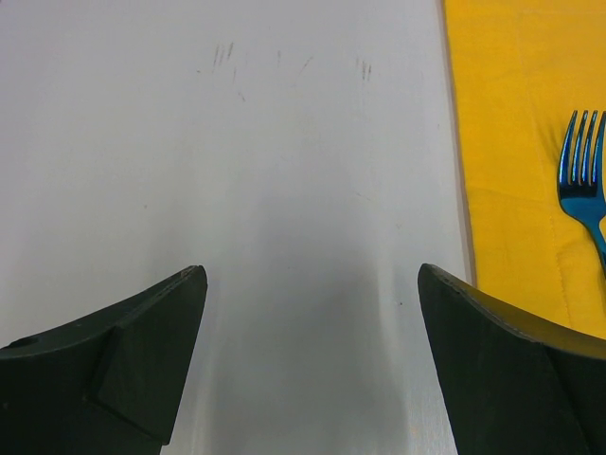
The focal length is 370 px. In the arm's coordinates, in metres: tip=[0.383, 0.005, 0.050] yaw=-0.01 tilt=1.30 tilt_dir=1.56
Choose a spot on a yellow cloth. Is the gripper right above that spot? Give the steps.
Yellow cloth: pixel (528, 57)
Spot straight below the gripper: (310, 297)
Error right in the image: about 0.140 m
Error up in the image: about 0.153 m
Image right, in the arm's axes = (cos(yaw), sin(yaw)) = (cos(-0.01), sin(-0.01)) = (1.000, -0.010)
Image up, in the arm's axes = (-sin(yaw), cos(yaw)) = (0.010, 1.000)
Move = error right * image right + error up * image up = 0.140 * (1.000, -0.010) + 0.153 * (0.010, 1.000) = (0.142, 0.152) m
Goal = tip + move = (0.383, 0.005) + (0.142, 0.152) = (0.525, 0.157) m
Length of the move = sqrt(0.142^2 + 0.152^2) = 0.208 m
Lined up (within 0.02 m)? 0.208 >= 0.02, so no
